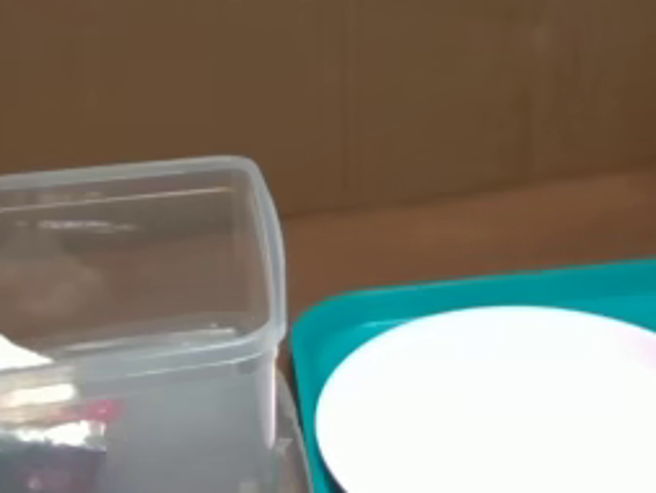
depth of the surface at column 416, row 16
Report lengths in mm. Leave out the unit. 600
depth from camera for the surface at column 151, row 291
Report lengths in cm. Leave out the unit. 45.7
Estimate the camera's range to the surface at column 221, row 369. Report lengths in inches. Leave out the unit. 10.9
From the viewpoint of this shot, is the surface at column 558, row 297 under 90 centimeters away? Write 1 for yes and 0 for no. 1
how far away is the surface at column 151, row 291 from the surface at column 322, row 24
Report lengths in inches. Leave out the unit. 9.3
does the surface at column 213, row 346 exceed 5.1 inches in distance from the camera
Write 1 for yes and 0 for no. 1
